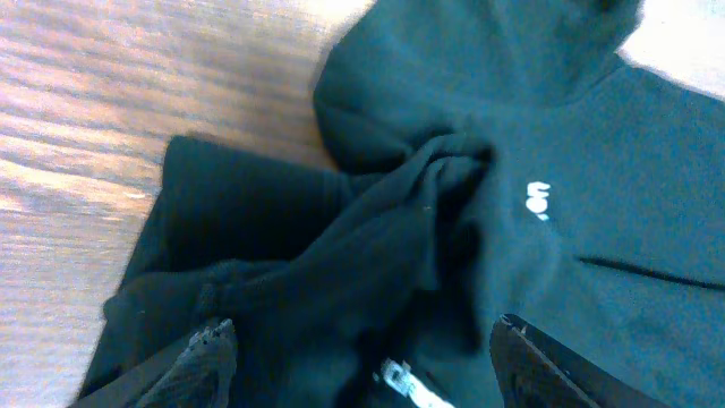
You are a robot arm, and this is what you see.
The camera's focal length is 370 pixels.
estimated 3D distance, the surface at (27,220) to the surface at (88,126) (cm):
4.3
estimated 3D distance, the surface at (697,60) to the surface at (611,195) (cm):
15.1
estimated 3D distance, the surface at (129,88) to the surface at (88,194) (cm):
4.9
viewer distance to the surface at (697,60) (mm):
276
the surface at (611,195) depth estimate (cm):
22.7
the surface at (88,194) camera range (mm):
146
